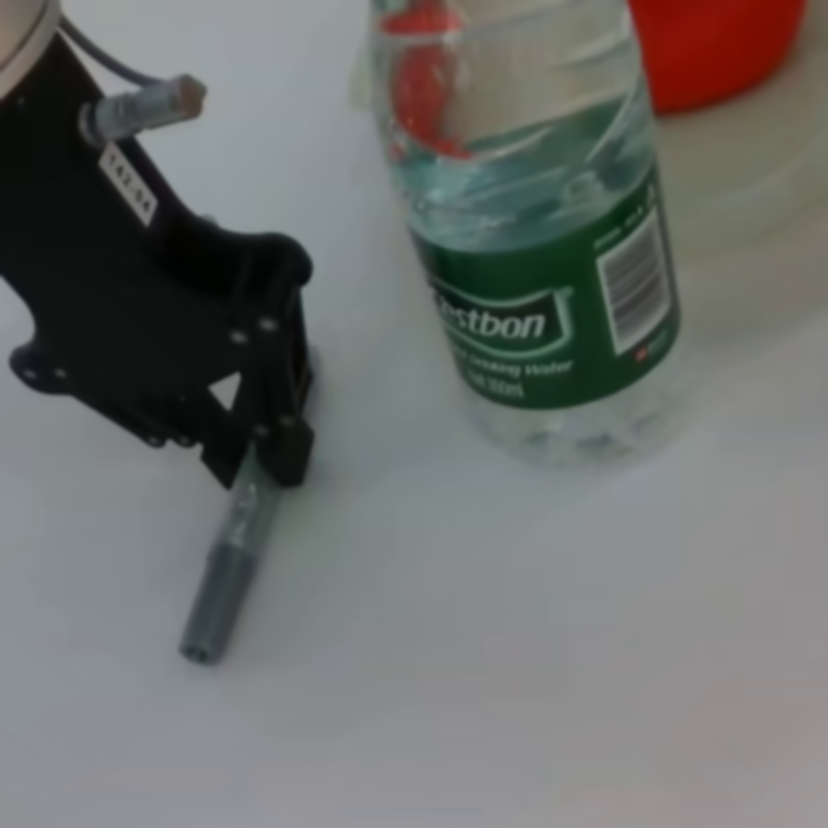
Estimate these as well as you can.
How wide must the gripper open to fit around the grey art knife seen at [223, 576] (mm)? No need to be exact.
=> 13 mm
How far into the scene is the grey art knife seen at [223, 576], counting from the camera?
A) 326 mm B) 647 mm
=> A
